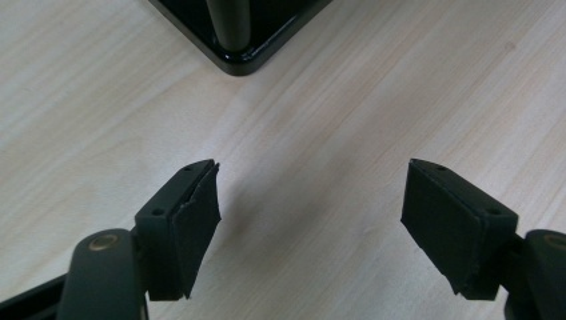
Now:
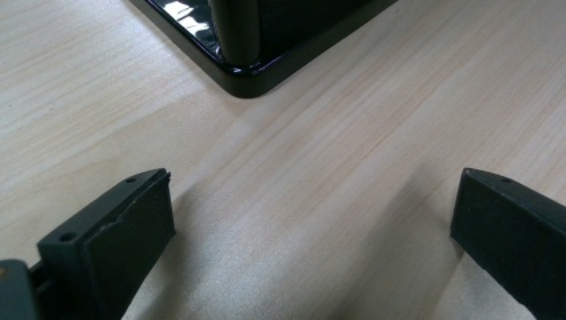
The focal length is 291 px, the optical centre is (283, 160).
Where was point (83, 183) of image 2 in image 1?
[118, 158]
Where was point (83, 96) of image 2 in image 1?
[93, 78]
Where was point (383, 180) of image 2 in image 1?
[350, 145]
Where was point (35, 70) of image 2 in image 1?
[36, 49]
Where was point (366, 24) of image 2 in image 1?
out of view
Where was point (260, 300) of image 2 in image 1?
[265, 233]
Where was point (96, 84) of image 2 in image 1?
[101, 64]
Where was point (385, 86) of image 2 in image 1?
[356, 60]
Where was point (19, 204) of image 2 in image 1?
[72, 178]
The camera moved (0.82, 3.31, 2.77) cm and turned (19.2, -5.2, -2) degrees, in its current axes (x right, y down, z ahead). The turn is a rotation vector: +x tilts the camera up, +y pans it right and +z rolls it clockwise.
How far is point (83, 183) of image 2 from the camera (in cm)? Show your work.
In image 1: (118, 158)
Lens distortion: small
With the camera's turn undone = (118, 158) rotated by (-19.2, 5.2, 2) degrees = (143, 251)
Disparity in y = 251 − 183 = 68 px
Pixels from centre = 251 − 160 = 91 px
Depth = (focal length × move down − pixels from centre × move ahead) / disparity = (291 × 3.31 − 91 × 2.77) / 68 = (963.21 − 252.07) / 68 = 711.14 / 68 = 10.5 cm
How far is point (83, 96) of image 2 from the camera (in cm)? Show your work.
In image 1: (93, 78)
Lens distortion: small
With the camera's turn undone = (93, 78) rotated by (-19.2, 5.2, 2) degrees = (136, 174)
Disparity in y = 174 − 96 = 78 px
Pixels from centre = 174 − 160 = 14 px
Depth = (focal length × move down − pixels from centre × move ahead) / disparity = (291 × 3.31 − 14 × 2.77) / 78 = (963.21 − 38.78) / 78 = 924.43 / 78 = 11.9 cm
